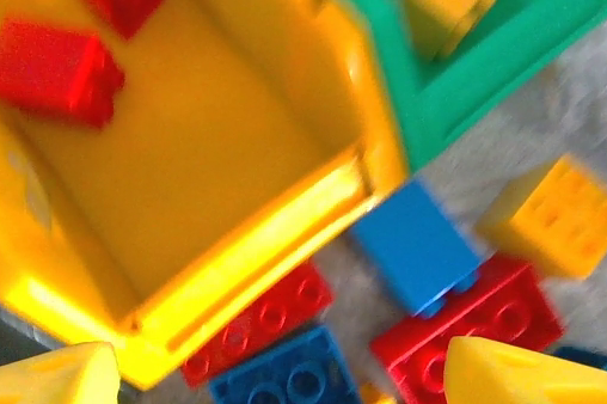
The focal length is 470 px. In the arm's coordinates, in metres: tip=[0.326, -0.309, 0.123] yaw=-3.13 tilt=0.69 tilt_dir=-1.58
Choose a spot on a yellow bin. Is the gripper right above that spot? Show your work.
Yellow bin: at (183, 176)
Going straight down, the gripper lands at: (275, 339)
Gap right in the image: about -0.040 m
Gap up in the image: about 0.065 m
Image right, in the arm's axes = (cos(yaw), sin(yaw)) = (cos(-3.13), sin(-3.13)) = (-1.000, -0.012)
Image up, in the arm's axes = (-sin(yaw), cos(yaw)) = (0.012, -1.000)
Move = gap right * image right + gap up * image up = -0.040 * (-1.000, -0.012) + 0.065 * (0.012, -1.000) = (0.041, -0.065) m
Goal = tip + move = (0.326, -0.309) + (0.041, -0.065) = (0.367, -0.374) m
Distance to move = sqrt(0.041^2 + (-0.065)^2) = 0.077 m
Lined up (within 0.02 m)? 0.077 >= 0.02, so no
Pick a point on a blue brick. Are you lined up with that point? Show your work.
Blue brick: at (284, 392)
Going straight down, the gripper lands at: (275, 339)
Gap right in the image: about 0.003 m
Gap up in the image: about -0.019 m
Image right, in the arm's axes = (cos(yaw), sin(yaw)) = (cos(-3.13), sin(-3.13)) = (-1.000, -0.012)
Image up, in the arm's axes = (-sin(yaw), cos(yaw)) = (0.012, -1.000)
Move = gap right * image right + gap up * image up = 0.003 * (-1.000, -0.012) + (-0.019) * (0.012, -1.000) = (-0.003, 0.019) m
Goal = tip + move = (0.326, -0.309) + (-0.003, 0.019) = (0.323, -0.290) m
Distance to move = sqrt((-0.003)^2 + 0.019^2) = 0.019 m
Lined up (within 0.02 m)? 0.019 < 0.02, so yes
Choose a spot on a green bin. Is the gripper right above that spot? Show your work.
Green bin: at (506, 69)
Going straight down, the gripper lands at: (275, 339)
Gap right in the image: about 0.086 m
Gap up in the image: about 0.097 m
Image right, in the arm's axes = (cos(yaw), sin(yaw)) = (cos(-3.13), sin(-3.13)) = (-1.000, -0.012)
Image up, in the arm's axes = (-sin(yaw), cos(yaw)) = (0.012, -1.000)
Move = gap right * image right + gap up * image up = 0.086 * (-1.000, -0.012) + 0.097 * (0.012, -1.000) = (-0.085, -0.098) m
Goal = tip + move = (0.326, -0.309) + (-0.085, -0.098) = (0.241, -0.407) m
Distance to move = sqrt((-0.085)^2 + (-0.098)^2) = 0.130 m
Lined up (within 0.02 m)? 0.130 >= 0.02, so no
